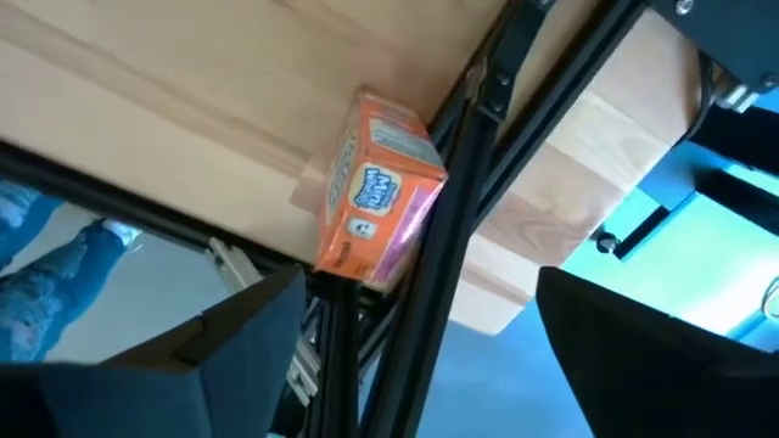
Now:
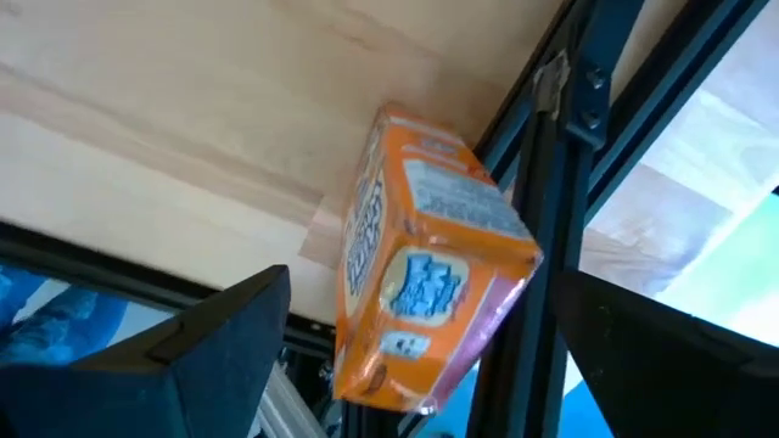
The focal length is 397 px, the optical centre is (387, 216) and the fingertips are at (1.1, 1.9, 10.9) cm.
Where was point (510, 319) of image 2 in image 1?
[429, 221]
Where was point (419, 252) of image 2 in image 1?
[372, 166]
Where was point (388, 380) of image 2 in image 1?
[351, 254]
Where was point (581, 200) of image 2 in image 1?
[486, 157]
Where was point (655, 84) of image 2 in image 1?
[553, 85]
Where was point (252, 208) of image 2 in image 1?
[254, 162]
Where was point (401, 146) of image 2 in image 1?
[369, 111]
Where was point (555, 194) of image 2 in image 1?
[469, 152]
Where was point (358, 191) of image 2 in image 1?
[338, 149]
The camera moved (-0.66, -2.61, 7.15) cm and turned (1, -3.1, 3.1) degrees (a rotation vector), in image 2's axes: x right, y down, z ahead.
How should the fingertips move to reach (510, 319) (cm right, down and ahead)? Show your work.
Same point in image 1: (429, 221)
Lens distortion: small
Without the rotation = (429, 221) rotated by (-1, 3.1, -3.1) degrees = (451, 225)
Disparity in y = 225 - 319 = -94 px
Pixels from centre = 225 - 216 = 9 px
Depth = (focal length × move down - pixels from centre × move ahead) / disparity = (397 × (-2.61) - 9 × 7.15) / (-94) = (-1036.17 - 64.35) / (-94) = -1100.52 / (-94) = 11.7 cm
Right of the camera = (x - centre x) × depth / focal length = (510 - 387) × 11.7 / 397 = 3.6 cm
Down from the camera = (y - centre y) × depth / focal length = (319 - 216) × 11.7 / 397 = 3.0 cm
From the fingertips = (right, down, depth) - fingertips = (3.6, 3.0, 11.7) - (1.1, 1.9, 10.9) = (2.5, 1.1, 0.8) cm
If I closed now, would that point be between the fingertips? maybe
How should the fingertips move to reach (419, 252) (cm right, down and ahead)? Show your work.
Same point in image 1: (372, 166)
Lens distortion: small
Without the rotation = (372, 166) rotated by (-1, 3.1, -3.1) degrees = (391, 173)
Disparity in y = 173 - 252 = -79 px
Pixels from centre = 173 - 216 = -43 px
Depth = (focal length × move down - pixels from centre × move ahead) / disparity = (397 × (-2.61) - (-43) × 7.15) / (-79) = (-1036.17 - (-307.45)) / (-79) = -728.72 / (-79) = 9.2 cm
Right of the camera = (x - centre x) × depth / focal length = (419 - 387) × 9.2 / 397 = 0.7 cm
Down from the camera = (y - centre y) × depth / focal length = (252 - 216) × 9.2 / 397 = 0.8 cm
From the fingertips = (right, down, depth) - fingertips = (0.7, 0.8, 9.2) - (1.1, 1.9, 10.9) = (-0.4, -1.1, -1.7) cm
If I closed now, would that point be between the fingertips? maybe
